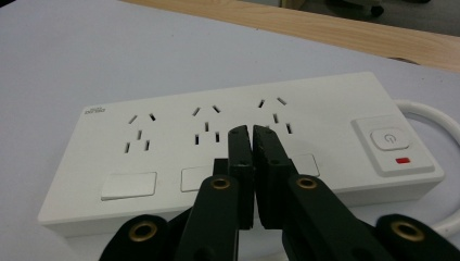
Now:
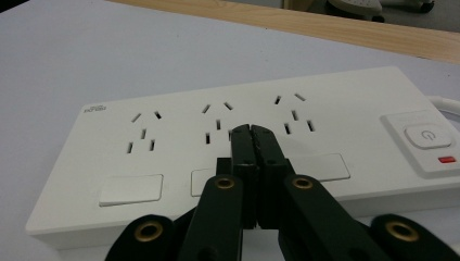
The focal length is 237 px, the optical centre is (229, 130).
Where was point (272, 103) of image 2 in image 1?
[256, 107]
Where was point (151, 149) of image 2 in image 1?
[146, 149]
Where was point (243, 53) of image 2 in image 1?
[234, 54]
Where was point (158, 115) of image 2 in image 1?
[153, 117]
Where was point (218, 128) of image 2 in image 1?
[206, 130]
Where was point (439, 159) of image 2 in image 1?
[397, 160]
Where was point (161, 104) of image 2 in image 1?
[155, 107]
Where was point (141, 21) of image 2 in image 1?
[137, 19]
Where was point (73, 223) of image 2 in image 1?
[79, 215]
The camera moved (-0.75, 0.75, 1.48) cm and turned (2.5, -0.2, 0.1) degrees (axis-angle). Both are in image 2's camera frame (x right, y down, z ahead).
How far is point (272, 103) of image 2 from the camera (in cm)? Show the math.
Match in image 1: (256, 107)
Lens distortion: small
Corrected for the turn = (256, 107) rotated by (-2.5, 0.2, -0.1) degrees = (257, 117)
Shift in x = 257 − 272 = -15 px
Pixels from centre = 257 − 229 = 28 px
Depth = (focal length × move right − pixels from centre × move ahead) / shift = (237 × (-0.75) − 28 × 1.48) / (-15) = (-177.75 − 41.44) / (-15) = -219.19 / (-15) = 14.6 cm
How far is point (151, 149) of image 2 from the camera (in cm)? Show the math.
Match in image 1: (146, 149)
Lens distortion: small
Corrected for the turn = (146, 149) rotated by (-2.5, 0.2, -0.1) degrees = (147, 160)
Shift in y = 160 − 149 = 11 px
Pixels from centre = 160 − 130 = 30 px
Depth = (focal length × move down − pixels from centre × move ahead) / shift = (237 × 0.75 − 30 × 1.48) / 11 = (177.75 − 44.4) / 11 = 133.35 / 11 = 12.1 cm
